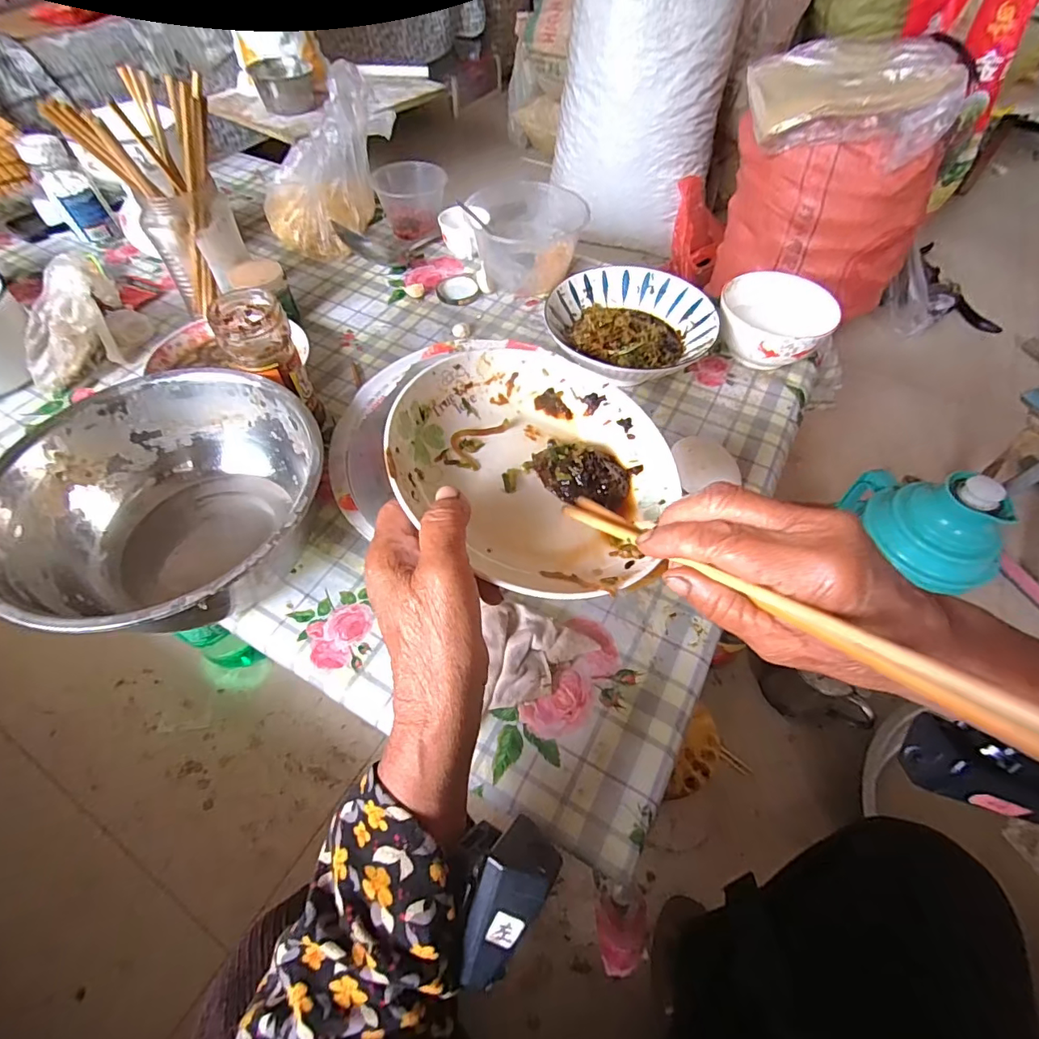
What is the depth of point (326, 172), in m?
0.639
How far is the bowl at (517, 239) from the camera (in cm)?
70.6
